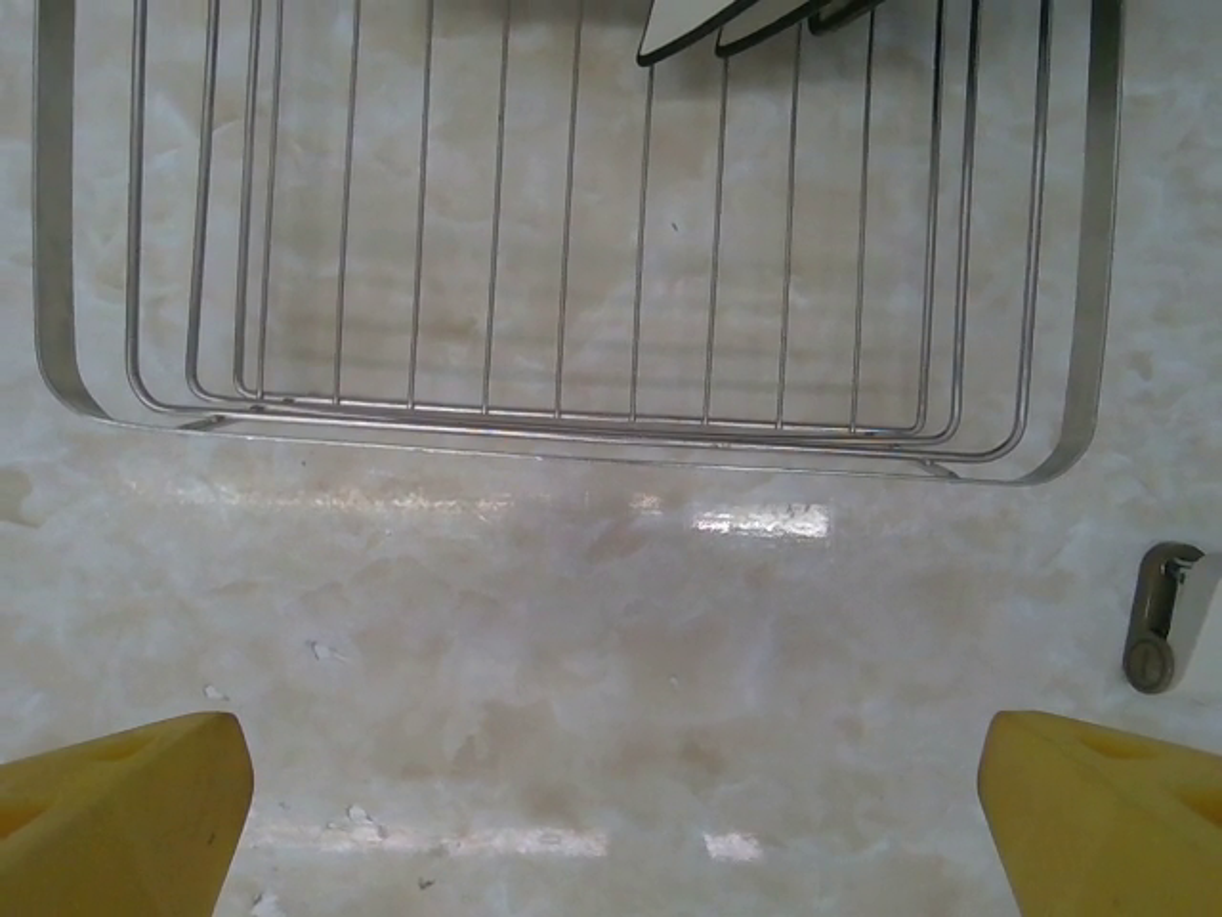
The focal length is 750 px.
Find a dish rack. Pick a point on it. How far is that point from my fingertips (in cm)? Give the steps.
Where the fingertips would meet: at (616, 750), depth ≈ 9.3 cm
Dish rack: at (426, 224), depth ≈ 32.6 cm
Forward = object depth − fingertip depth = 32.6 − 9.3 = 23.3 cm
Right of the fingertips ≈ -8.1 cm
Down from the fingertips ≈ -14.1 cm
Straight-line distance = √(forward² + right² + down²) = √(23.3² + (-8.1)² + (-14.1)²) = 28.4 cm
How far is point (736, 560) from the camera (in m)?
0.329
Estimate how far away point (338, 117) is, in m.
0.325
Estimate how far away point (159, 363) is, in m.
0.325
